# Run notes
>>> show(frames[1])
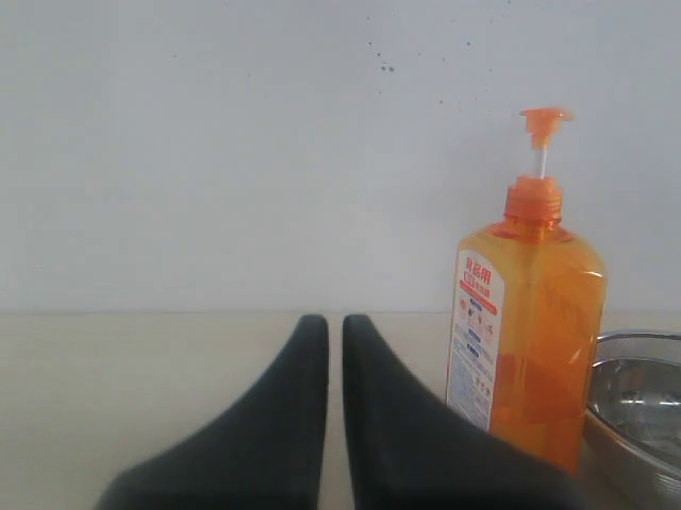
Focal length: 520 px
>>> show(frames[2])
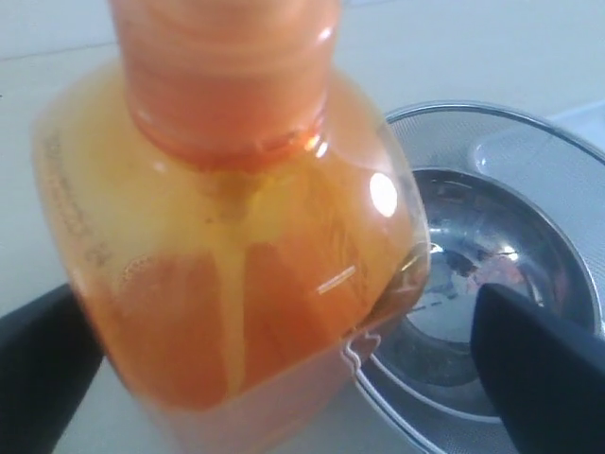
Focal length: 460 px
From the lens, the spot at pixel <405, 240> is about 27.9 centimeters away.
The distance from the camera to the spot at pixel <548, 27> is 50.0 centimeters.
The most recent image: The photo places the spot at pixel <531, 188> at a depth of 30.7 centimeters.
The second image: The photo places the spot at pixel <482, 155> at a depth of 30.9 centimeters.
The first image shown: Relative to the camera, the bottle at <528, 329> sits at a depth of 34.2 centimeters.
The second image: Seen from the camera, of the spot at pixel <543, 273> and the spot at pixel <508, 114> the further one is the spot at pixel <508, 114>.
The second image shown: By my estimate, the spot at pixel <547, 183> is 30.7 centimeters from the camera.
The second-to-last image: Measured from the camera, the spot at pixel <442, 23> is 60.6 centimeters away.
